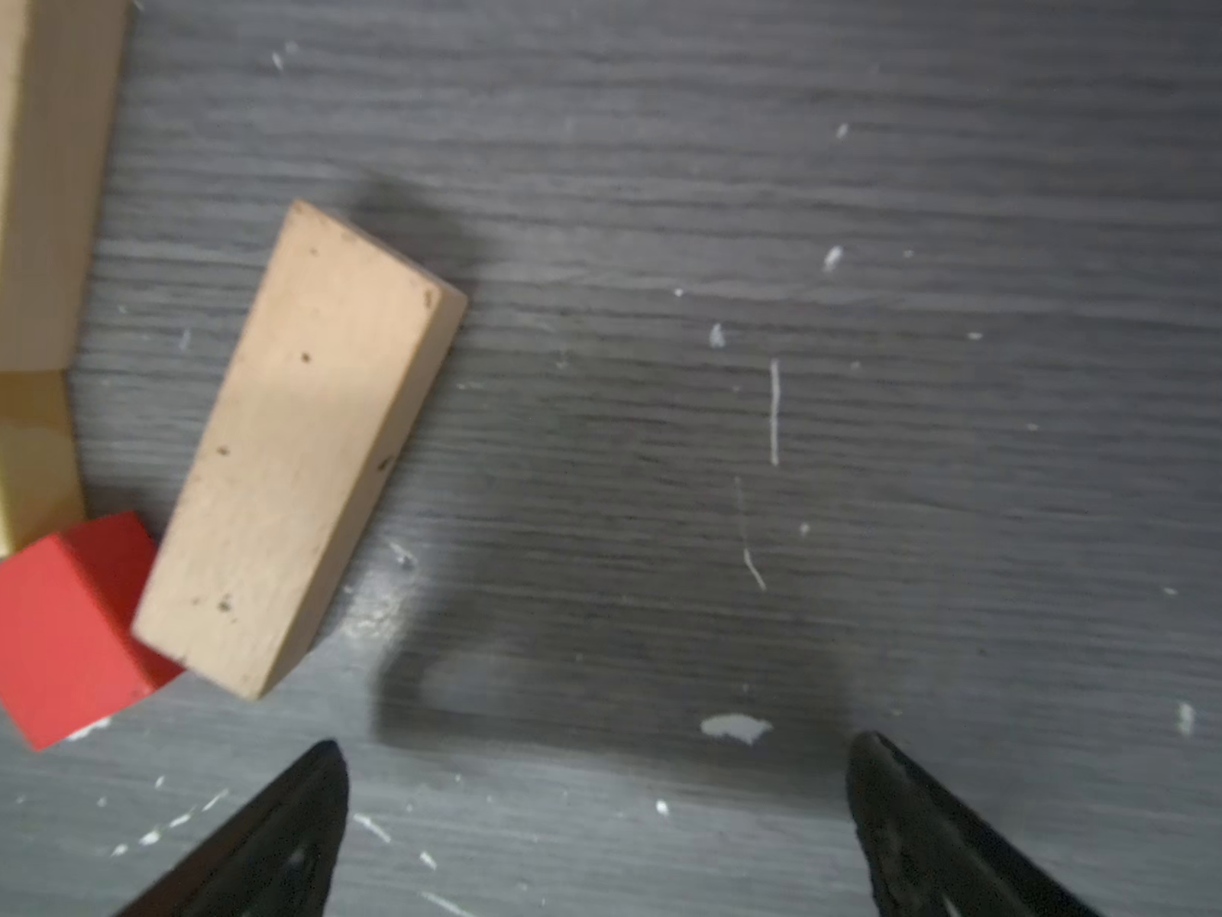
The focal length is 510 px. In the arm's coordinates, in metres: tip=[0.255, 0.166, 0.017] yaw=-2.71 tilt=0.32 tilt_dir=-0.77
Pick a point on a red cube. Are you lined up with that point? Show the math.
Red cube: pixel (51, 627)
Going straight down, the gripper lands at: (605, 733)
Offset right in the picture ≈ -0.093 m
Offset up in the picture ≈ 0.024 m
Picture right, in the arm's axes = (cos(yaw), sin(yaw)) = (cos(-2.71), sin(-2.71)) = (-0.908, -0.418)
Picture up, in the arm's axes = (-sin(yaw), cos(yaw)) = (0.418, -0.908)
Move = offset right · picture right + offset up · picture up = -0.093 · (-0.908, -0.418) + 0.024 · (0.418, -0.908) = (0.094, 0.017) m
Goal = tip + move = (0.255, 0.166) + (0.094, 0.017) = (0.349, 0.183) m
Length of the move = √(0.094² + 0.017²) = 0.096 m
Lined up (within 0.02 m)? 0.096 ≥ 0.02, so no
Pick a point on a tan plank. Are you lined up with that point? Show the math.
Tan plank: pixel (305, 444)
Going straight down, the gripper lands at: (605, 733)
Offset right in the picture ≈ -0.043 m
Offset up in the picture ≈ 0.055 m
Picture right, in the arm's axes = (cos(yaw), sin(yaw)) = (cos(-2.71), sin(-2.71)) = (-0.908, -0.418)
Picture up, in the arm's axes = (-sin(yaw), cos(yaw)) = (0.418, -0.908)
Move = offset right · picture right + offset up · picture up = -0.043 · (-0.908, -0.418) + 0.055 · (0.418, -0.908) = (0.062, -0.032) m
Goal = tip + move = (0.255, 0.166) + (0.062, -0.032) = (0.317, 0.134) m
Length of the move = √(0.062² + (-0.032)²) = 0.070 m
Lined up (within 0.02 m)? 0.070 ≥ 0.02, so no
